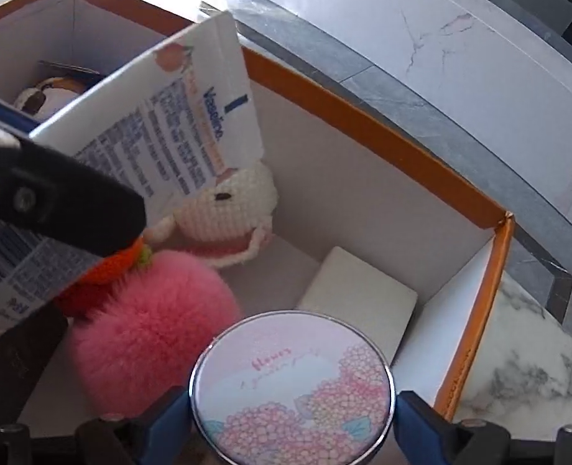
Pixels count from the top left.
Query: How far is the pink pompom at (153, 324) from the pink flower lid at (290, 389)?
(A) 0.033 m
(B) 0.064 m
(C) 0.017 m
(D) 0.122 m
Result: B
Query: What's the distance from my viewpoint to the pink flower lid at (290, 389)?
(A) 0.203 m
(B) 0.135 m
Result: B
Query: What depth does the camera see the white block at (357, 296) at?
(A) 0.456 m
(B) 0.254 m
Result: B
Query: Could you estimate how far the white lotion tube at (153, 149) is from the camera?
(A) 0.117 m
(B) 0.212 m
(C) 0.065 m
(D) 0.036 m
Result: A
